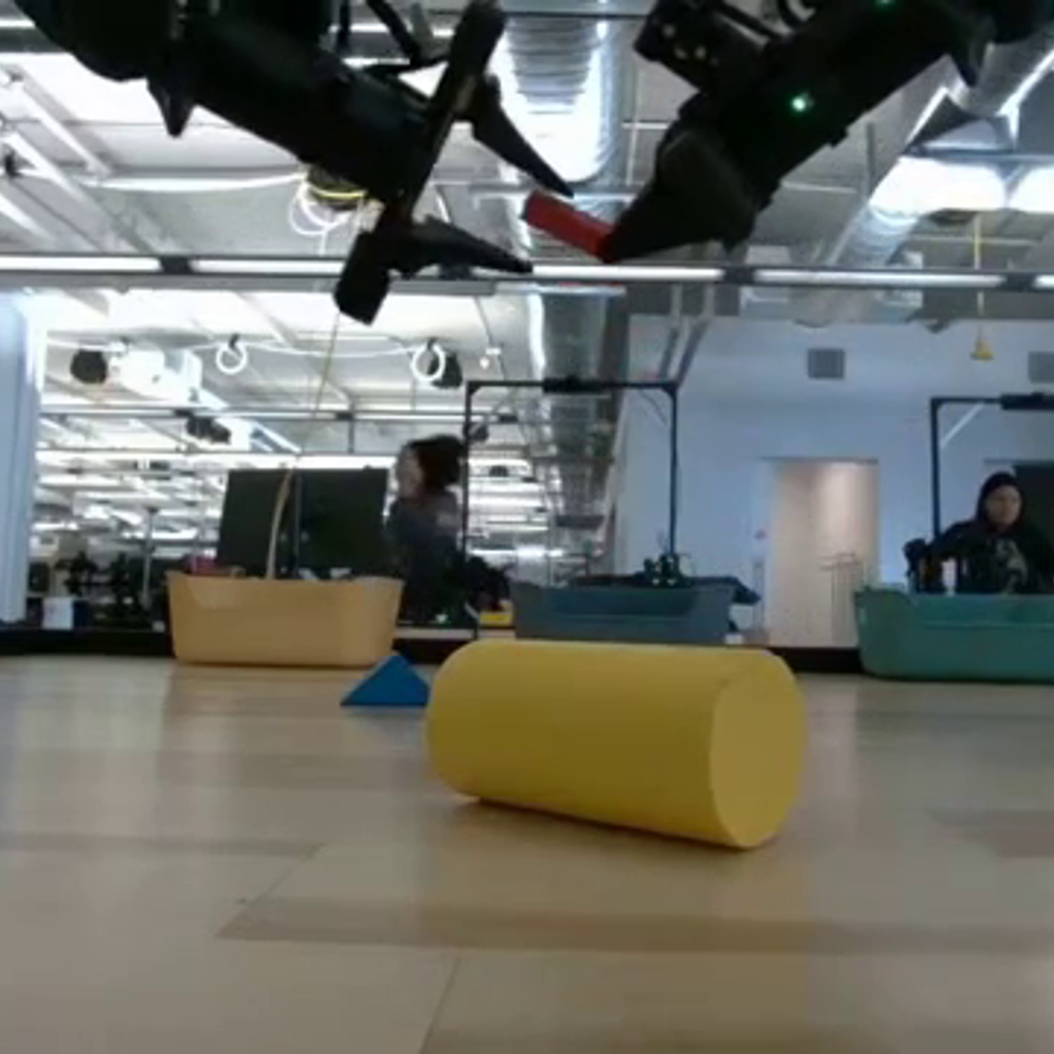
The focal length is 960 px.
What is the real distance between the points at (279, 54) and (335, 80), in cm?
3.0
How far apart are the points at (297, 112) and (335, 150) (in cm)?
2.6
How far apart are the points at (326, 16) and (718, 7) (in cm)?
21.8
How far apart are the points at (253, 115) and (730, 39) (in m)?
0.248
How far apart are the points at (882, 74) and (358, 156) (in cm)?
27.1
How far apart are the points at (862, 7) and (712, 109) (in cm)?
8.2
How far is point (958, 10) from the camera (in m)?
0.445
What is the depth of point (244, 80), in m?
0.487
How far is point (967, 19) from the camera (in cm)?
44.5
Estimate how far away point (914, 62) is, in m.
0.465
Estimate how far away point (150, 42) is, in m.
0.483
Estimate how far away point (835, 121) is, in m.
0.482
